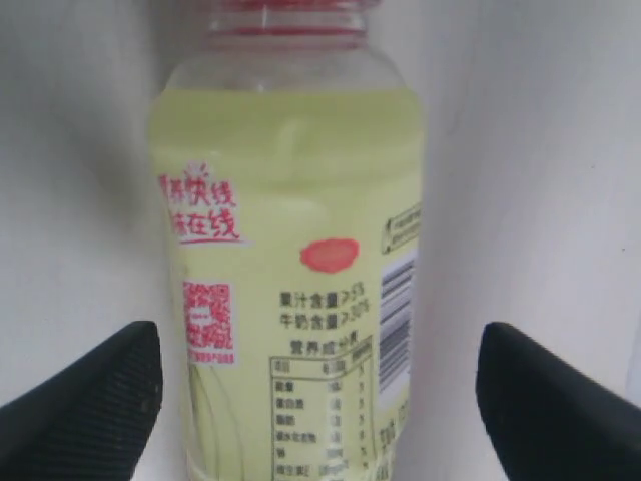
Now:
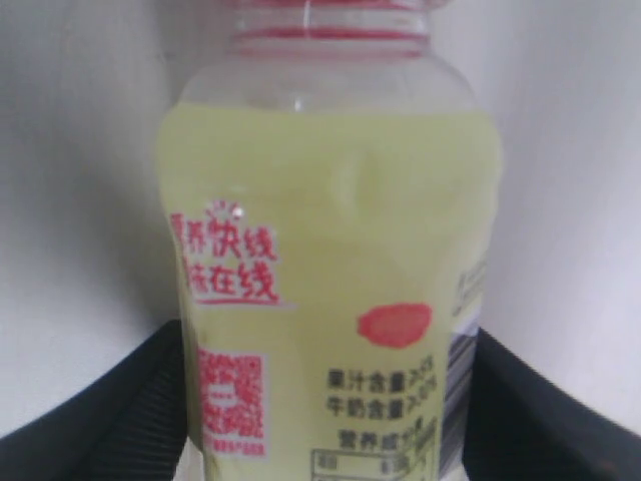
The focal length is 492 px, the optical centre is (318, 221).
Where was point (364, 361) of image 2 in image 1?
[306, 284]
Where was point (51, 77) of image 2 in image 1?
[60, 73]
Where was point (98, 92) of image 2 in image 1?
[98, 85]
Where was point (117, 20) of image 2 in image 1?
[113, 25]
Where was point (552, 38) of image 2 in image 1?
[491, 36]
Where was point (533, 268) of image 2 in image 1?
[484, 239]
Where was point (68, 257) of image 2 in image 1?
[75, 221]
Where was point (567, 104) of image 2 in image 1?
[508, 94]
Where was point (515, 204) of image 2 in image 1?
[464, 182]
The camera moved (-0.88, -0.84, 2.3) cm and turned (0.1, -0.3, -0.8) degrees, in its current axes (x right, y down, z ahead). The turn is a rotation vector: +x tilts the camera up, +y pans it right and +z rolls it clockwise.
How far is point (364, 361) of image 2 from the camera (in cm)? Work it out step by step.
Same point in image 1: (306, 284)
Lens distortion: small
Without the rotation = (306, 284) rotated by (-0.1, 0.3, 0.8) degrees = (308, 285)
Disparity in y = 285 − 361 = -76 px
Pixels from centre = 285 − 221 = 64 px
Depth = (focal length × move down − pixels from centre × move ahead) / disparity = (492 × (-0.84) − 64 × 2.3) / (-76) = (-413.28 − 147.2) / (-76) = -560.48 / (-76) = 7.4 cm
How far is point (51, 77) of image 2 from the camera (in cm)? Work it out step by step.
Same point in image 1: (60, 73)
Lens distortion: small
Without the rotation = (60, 73) rotated by (-0.1, 0.3, 0.8) degrees = (65, 71)
Disparity in x = 65 − 51 = 14 px
Pixels from centre = 65 − 318 = -253 px
Depth = (focal length × move right − pixels from centre × move ahead) / disparity = (492 × (-0.88) − (-253) × 2.3) / 14 = (-432.96 − (-581.9)) / 14 = 148.94 / 14 = 10.6 cm
